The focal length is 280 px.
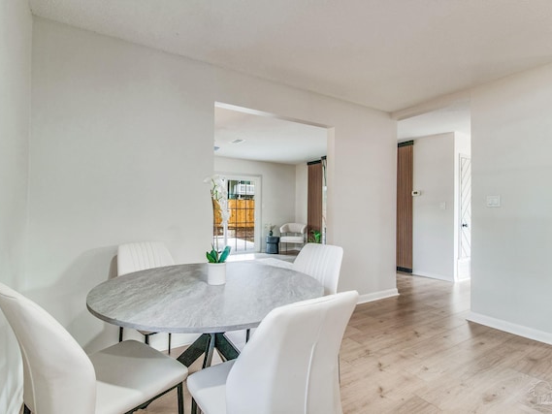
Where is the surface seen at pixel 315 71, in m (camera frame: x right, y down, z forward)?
(0.38, -1.30, 2.73)

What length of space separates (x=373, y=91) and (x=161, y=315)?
314 centimetres

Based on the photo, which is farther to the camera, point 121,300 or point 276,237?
point 276,237

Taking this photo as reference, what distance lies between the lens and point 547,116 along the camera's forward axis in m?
2.59

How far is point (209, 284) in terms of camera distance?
1.49 meters

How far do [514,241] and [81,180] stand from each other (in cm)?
383

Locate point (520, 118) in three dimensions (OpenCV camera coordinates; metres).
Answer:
(2.33, -0.84, 2.75)

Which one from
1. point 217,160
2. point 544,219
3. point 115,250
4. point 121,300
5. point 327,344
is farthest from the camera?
point 217,160

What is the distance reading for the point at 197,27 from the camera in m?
2.07

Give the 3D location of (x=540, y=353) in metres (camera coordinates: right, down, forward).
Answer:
(2.15, 1.19, 2.33)

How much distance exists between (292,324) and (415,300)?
3.50 m

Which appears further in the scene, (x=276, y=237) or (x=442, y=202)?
(x=276, y=237)

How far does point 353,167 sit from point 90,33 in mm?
2882

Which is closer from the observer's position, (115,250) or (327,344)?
(327,344)

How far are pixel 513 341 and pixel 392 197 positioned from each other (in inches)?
77.5

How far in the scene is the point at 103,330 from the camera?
2119 mm

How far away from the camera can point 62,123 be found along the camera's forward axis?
2001 millimetres

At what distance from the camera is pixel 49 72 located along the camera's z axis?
6.45ft

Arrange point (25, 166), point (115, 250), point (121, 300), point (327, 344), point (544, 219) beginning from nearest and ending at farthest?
point (327, 344) < point (121, 300) < point (25, 166) < point (115, 250) < point (544, 219)

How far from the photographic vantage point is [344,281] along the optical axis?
346 centimetres

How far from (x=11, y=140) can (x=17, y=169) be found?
0.76 ft

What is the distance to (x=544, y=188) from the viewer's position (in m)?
2.59

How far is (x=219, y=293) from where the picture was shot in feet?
4.41
